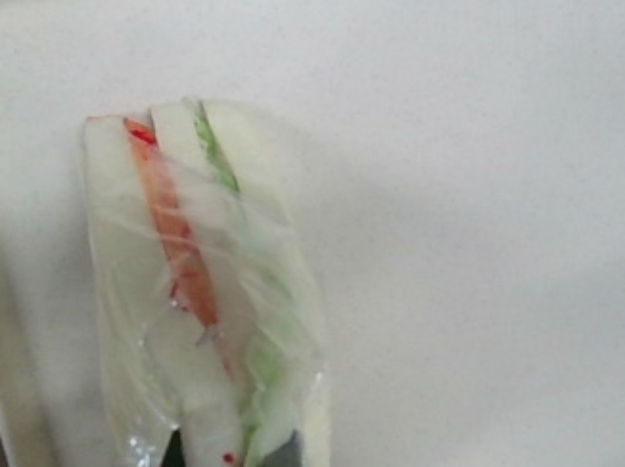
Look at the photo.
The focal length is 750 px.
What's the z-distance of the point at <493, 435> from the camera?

It's roughly 26.8 centimetres from the lens.

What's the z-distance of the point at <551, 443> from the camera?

It's roughly 27.1 centimetres from the lens.

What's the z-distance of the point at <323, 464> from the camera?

It's roughly 18.2 centimetres from the lens.

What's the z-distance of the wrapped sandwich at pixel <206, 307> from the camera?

It's roughly 17.3 centimetres from the lens.

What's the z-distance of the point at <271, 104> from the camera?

It's roughly 23.4 centimetres from the lens.

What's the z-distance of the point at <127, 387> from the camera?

It's roughly 17.3 centimetres from the lens.

